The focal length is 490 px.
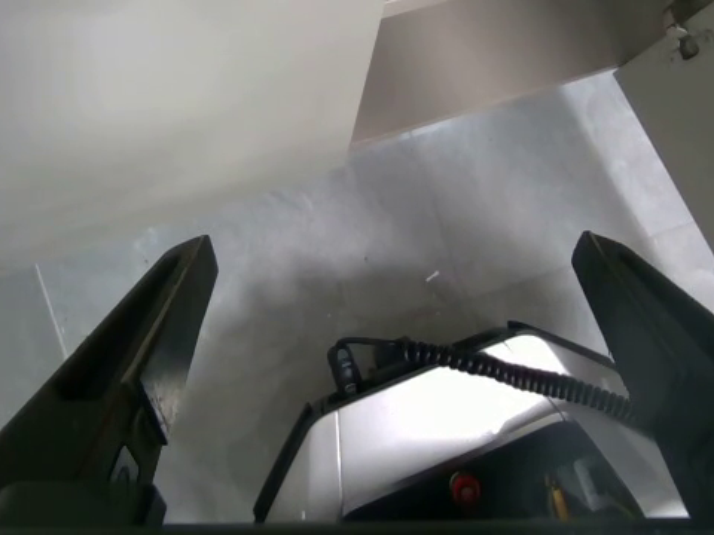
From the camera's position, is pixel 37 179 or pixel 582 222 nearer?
pixel 37 179

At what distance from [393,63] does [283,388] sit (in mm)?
447

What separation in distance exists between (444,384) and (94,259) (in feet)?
1.59

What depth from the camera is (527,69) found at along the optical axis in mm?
593

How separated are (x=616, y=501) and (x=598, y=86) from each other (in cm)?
57.5

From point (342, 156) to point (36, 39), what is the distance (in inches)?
14.96

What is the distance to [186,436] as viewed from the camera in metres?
0.66

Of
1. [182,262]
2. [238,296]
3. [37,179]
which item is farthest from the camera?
[238,296]

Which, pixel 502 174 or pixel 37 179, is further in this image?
pixel 502 174

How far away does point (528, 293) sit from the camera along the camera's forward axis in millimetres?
713

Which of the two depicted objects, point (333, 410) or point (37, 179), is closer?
point (37, 179)

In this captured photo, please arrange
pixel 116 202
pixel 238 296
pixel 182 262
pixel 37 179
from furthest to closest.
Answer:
pixel 238 296 → pixel 116 202 → pixel 37 179 → pixel 182 262

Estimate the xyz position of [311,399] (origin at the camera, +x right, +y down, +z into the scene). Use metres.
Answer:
(-0.064, 0.185, 0.684)

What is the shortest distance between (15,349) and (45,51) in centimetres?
49.4

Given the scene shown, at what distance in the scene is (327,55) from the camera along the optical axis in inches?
11.13

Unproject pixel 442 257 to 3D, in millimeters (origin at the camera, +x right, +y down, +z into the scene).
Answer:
(123, -14, 703)

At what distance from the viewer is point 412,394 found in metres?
0.45

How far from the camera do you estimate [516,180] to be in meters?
0.71

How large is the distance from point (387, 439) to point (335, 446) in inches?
1.90

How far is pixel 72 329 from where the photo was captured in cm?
64.3

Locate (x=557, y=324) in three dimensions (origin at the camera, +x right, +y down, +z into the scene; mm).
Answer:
(295, 85, 716)

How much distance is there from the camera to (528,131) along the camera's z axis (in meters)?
0.72

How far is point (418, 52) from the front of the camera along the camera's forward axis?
575 millimetres
